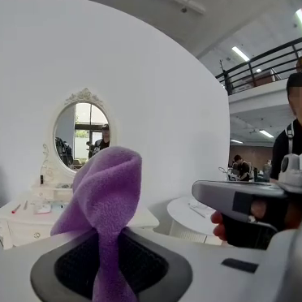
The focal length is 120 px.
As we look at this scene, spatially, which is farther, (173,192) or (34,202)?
(173,192)

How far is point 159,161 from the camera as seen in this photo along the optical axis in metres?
1.115

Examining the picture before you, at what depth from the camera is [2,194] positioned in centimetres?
48.7

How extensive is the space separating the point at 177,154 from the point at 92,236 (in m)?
1.175

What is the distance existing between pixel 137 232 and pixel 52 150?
93.7cm

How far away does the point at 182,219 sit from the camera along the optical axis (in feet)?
2.496

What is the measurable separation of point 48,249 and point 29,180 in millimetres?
1053

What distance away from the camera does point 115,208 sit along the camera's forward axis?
8.5cm

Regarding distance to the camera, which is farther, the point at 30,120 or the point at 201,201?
the point at 30,120

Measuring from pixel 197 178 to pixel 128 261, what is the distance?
141.1cm

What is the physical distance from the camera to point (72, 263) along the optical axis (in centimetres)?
4.2

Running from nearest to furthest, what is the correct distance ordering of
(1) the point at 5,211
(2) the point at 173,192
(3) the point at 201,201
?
(3) the point at 201,201
(1) the point at 5,211
(2) the point at 173,192

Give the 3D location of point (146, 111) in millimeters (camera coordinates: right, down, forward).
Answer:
(-28, -330, 1043)

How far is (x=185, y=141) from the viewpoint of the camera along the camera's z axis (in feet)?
4.094

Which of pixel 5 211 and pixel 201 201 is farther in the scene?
pixel 5 211

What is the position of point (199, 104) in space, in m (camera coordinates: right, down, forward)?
(0.528, -0.494, 1.343)

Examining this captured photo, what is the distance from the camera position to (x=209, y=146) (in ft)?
4.668

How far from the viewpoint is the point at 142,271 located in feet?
0.189

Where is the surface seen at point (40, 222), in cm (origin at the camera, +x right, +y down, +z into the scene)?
(-50.9, 34.5, 36.6)

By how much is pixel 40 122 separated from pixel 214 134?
1712 mm

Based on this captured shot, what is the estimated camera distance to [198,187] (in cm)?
16.6

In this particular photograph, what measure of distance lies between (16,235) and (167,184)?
4.061ft

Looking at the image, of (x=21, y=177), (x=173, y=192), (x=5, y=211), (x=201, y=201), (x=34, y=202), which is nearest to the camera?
(x=201, y=201)
